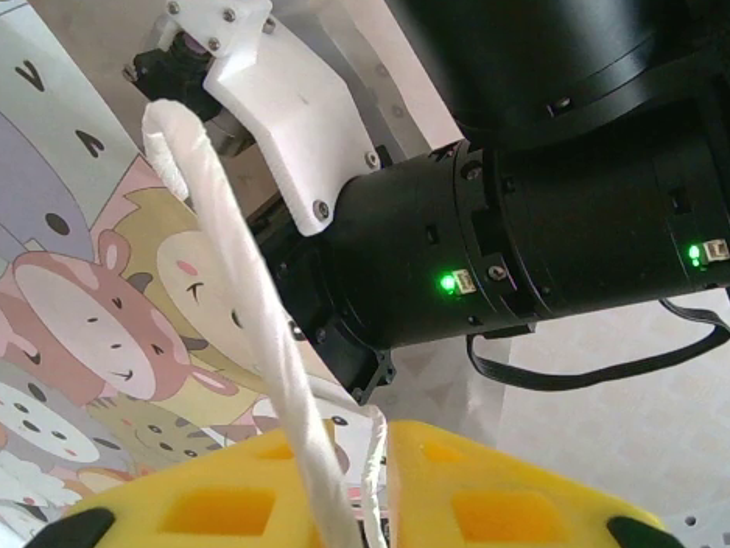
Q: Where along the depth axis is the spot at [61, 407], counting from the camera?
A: Looks like 19.5 cm.
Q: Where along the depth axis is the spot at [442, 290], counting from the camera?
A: Looks like 16.4 cm.
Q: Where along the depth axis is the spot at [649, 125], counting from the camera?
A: Looks like 13.0 cm.
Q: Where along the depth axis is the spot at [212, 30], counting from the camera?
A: Looks like 16.1 cm.
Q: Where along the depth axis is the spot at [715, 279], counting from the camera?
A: Looks like 13.8 cm.
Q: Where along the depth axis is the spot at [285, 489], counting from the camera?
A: Looks like 6.9 cm.
